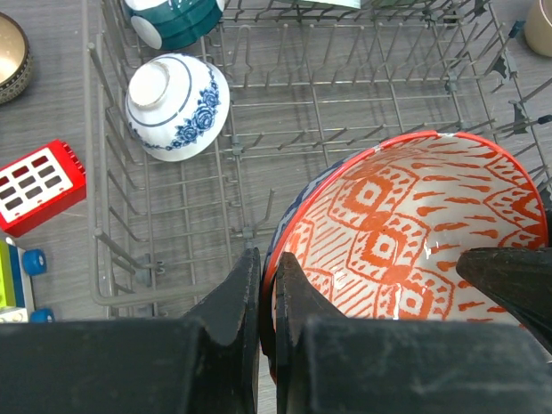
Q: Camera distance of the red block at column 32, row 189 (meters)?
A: 0.405 meters
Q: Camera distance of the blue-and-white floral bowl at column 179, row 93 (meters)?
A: 0.367 meters
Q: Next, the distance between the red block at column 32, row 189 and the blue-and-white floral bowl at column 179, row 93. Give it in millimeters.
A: 192 millimeters
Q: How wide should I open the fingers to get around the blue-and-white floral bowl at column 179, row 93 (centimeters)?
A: 9.6 centimeters
